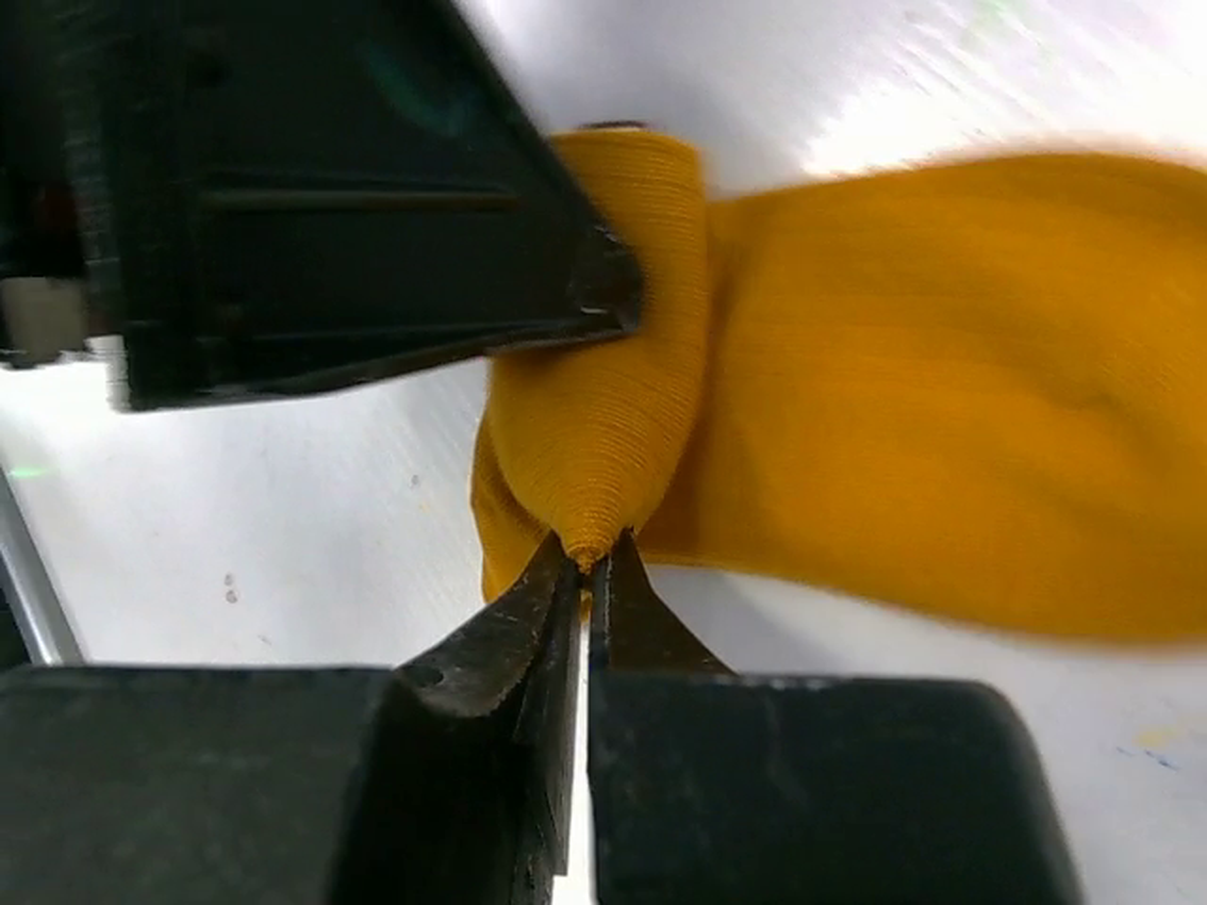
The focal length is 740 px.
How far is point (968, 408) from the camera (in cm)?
13.0
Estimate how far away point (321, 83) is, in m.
0.093
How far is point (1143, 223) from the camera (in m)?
0.119
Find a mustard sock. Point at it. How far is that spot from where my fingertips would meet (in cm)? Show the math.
Where the fingertips would meet: at (592, 540), depth ≈ 14.9 cm
Mustard sock: at (915, 387), depth ≈ 13.4 cm
Forward = object depth - fingertip depth = 13.4 - 14.9 = -1.5 cm
Right of the fingertips ≈ 5.9 cm
Down from the fingertips ≈ -3.0 cm
Distance = sqrt(forward^2 + right^2 + down^2) = sqrt((-1.5)^2 + 5.9^2 + (-3.0)^2) = 6.8 cm
